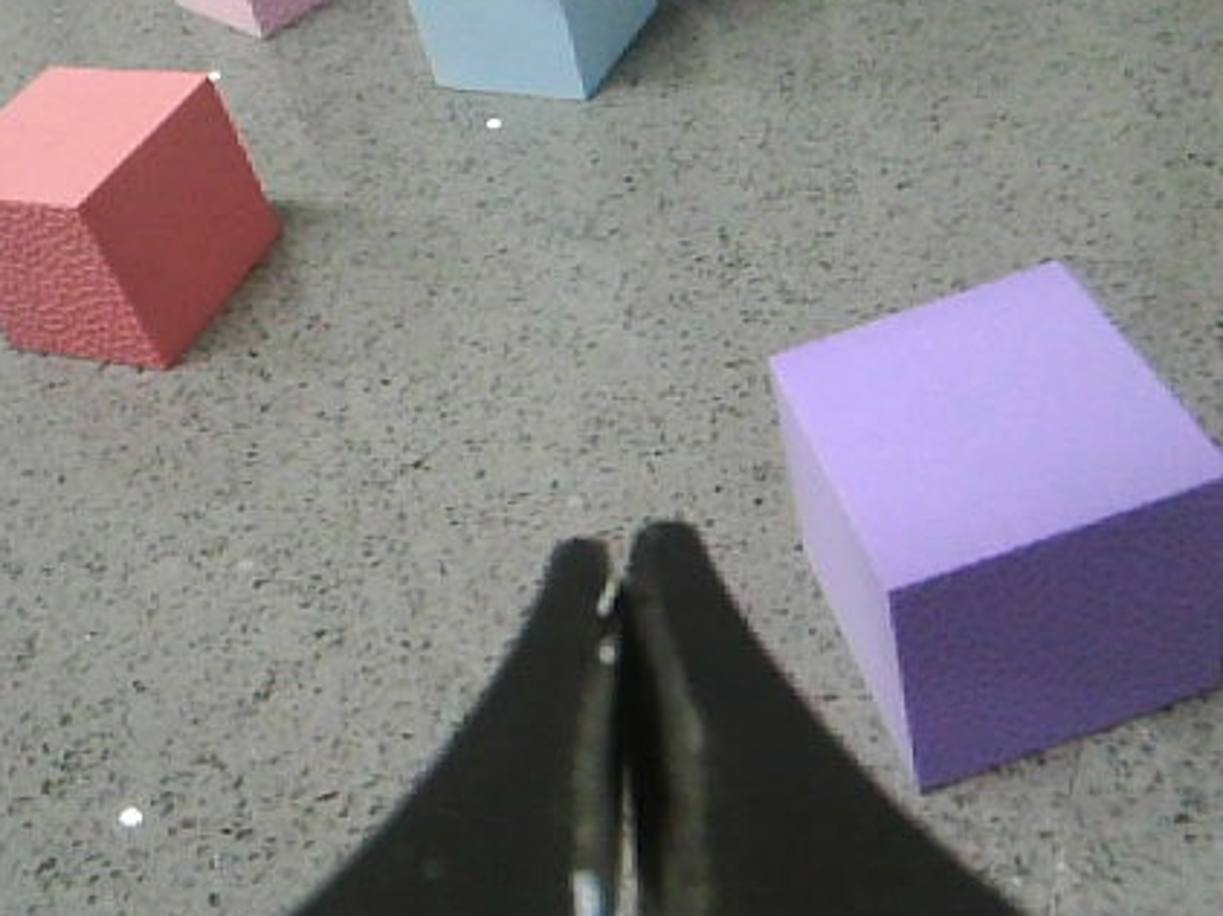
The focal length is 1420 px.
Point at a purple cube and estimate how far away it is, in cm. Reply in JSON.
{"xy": [1012, 500], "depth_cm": 23.8}
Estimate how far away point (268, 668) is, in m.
0.319
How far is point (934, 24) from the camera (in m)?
0.465
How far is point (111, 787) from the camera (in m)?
0.303
